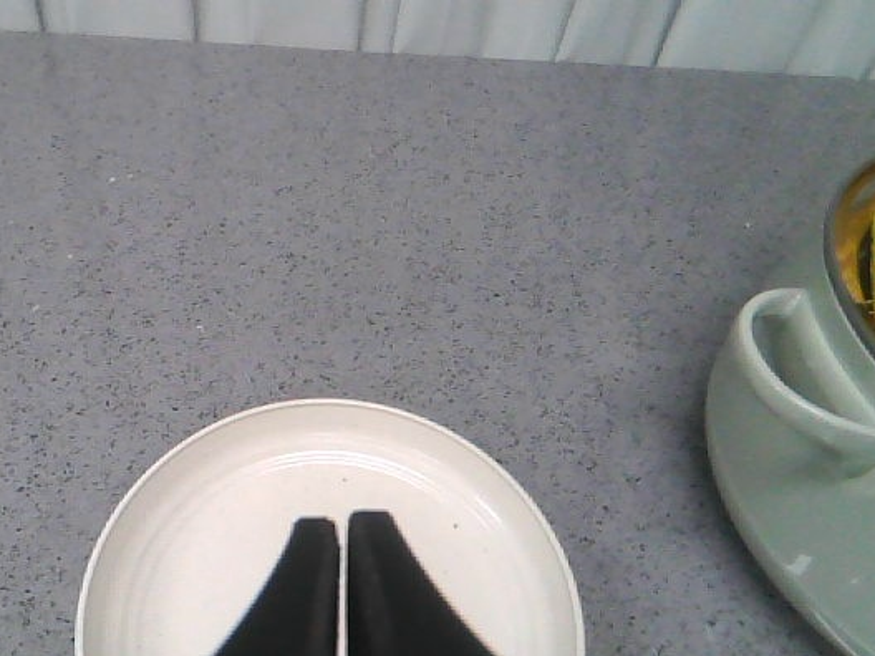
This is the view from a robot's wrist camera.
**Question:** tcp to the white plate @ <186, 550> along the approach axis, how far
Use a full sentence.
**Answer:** The forward offset of the white plate @ <186, 550> from the gripper's fingertips along the gripper's pointing direction is 19.5 centimeters.

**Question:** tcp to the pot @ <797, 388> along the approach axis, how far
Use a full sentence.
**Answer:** The forward offset of the pot @ <797, 388> from the gripper's fingertips along the gripper's pointing direction is 18.2 centimeters.

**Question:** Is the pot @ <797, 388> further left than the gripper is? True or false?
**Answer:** False

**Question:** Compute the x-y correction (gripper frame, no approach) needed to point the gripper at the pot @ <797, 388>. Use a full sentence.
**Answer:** To line the gripper up with the pot @ <797, 388> in its own frame, it should move 17.3 centimeters right and 5.2 centimeters down.

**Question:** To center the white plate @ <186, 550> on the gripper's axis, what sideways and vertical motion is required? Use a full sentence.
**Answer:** To line the gripper up with the white plate @ <186, 550> in its own frame, it should move 6.3 centimeters left and 13.1 centimeters down.

